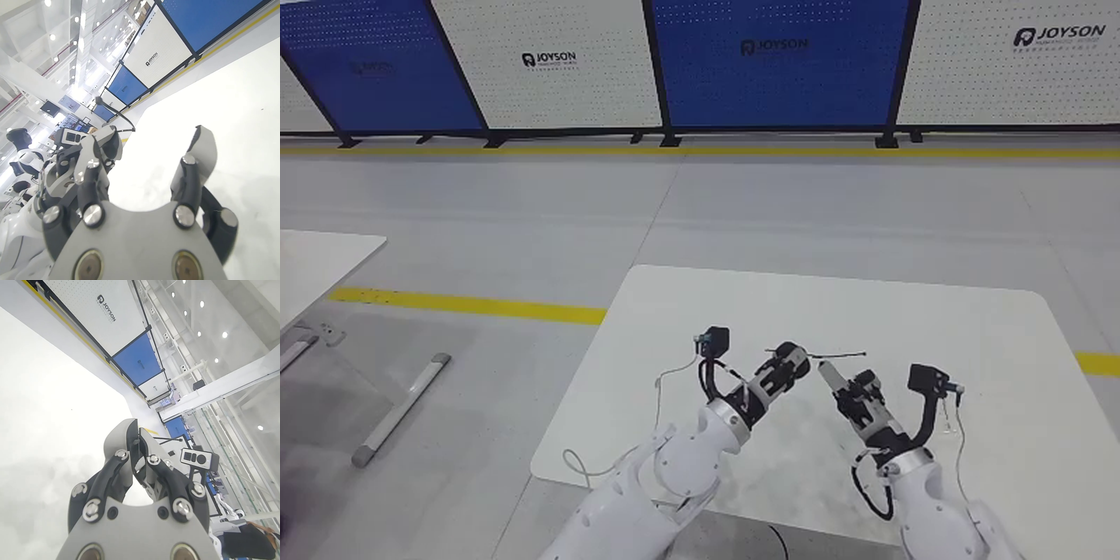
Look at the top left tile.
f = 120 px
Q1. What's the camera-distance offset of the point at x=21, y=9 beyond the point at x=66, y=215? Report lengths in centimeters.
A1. 247.7 cm

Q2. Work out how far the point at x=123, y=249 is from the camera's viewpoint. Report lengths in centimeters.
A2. 5.4 cm

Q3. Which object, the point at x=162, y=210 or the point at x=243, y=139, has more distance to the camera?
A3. The point at x=243, y=139

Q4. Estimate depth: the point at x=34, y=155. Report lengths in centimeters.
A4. 124.1 cm

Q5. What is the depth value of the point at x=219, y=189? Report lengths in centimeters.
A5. 19.3 cm

